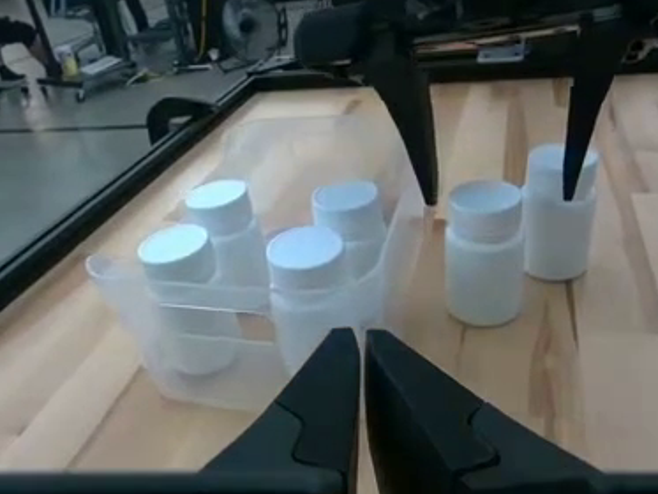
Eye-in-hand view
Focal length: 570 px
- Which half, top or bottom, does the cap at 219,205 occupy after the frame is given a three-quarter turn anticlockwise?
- Top
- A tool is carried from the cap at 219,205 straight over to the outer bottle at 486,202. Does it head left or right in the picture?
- Right
